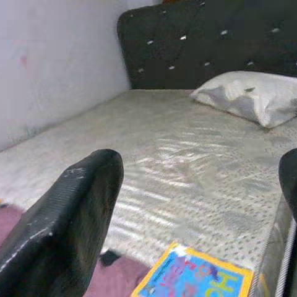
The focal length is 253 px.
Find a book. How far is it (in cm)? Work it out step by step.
Pixel: (195, 277)
Edge pixels: (150, 270), (251, 270)
Apparent size = 251 - 150 = 101 px
Physical size ≈ 19.6 cm
Distance = focal length * physical size / apparent size = 253 * 19.6 / 101 = 49.1 cm
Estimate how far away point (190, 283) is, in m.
0.459
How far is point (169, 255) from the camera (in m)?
0.518
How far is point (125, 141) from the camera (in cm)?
111.4
